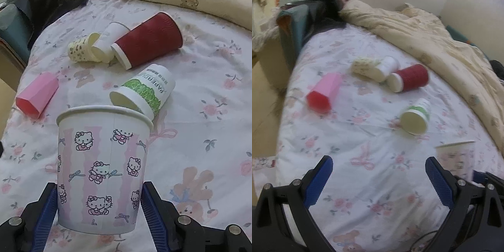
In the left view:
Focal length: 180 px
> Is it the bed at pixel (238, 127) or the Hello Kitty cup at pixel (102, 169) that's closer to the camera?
The Hello Kitty cup sits closer.
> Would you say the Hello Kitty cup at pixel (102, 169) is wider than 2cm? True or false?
true
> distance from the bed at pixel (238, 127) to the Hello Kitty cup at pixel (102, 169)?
Estimated: 21.4cm.
